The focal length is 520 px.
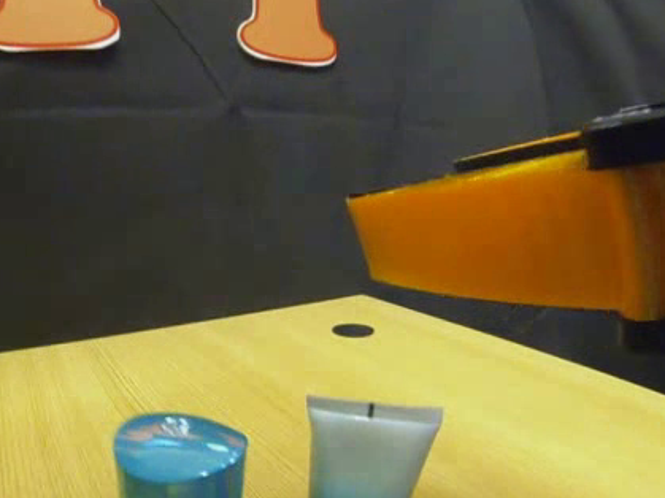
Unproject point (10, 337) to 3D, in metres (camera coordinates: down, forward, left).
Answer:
(0.121, 0.529, 0.397)

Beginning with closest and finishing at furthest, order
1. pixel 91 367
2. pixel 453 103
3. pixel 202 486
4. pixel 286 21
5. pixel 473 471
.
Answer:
pixel 202 486, pixel 473 471, pixel 91 367, pixel 286 21, pixel 453 103

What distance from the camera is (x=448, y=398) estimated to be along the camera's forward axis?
1.661 ft

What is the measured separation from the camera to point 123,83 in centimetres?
55.4

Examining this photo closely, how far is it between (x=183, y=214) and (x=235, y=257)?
109mm

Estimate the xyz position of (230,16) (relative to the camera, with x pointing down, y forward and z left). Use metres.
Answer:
(-0.360, 0.623, 0.103)

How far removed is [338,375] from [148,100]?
0.433m

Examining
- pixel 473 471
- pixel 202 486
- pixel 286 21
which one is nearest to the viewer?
pixel 202 486

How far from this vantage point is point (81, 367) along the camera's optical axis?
1.675 feet

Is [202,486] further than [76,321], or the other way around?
[76,321]

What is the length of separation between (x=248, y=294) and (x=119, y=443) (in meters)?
0.608

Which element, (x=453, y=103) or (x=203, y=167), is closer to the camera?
(x=203, y=167)

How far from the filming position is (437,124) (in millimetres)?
908

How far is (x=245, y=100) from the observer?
660mm

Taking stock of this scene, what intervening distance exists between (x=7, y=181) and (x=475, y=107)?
2.730 feet

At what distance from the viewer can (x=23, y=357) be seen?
0.518 metres

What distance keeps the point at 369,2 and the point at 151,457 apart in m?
0.838

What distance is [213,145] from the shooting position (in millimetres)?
647

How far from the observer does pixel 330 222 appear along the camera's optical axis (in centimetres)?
80.2

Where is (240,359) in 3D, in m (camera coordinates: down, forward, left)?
(0.146, 0.576, 0.105)

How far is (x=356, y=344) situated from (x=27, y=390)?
0.406 m

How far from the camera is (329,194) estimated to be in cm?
78.7

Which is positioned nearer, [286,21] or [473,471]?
[473,471]
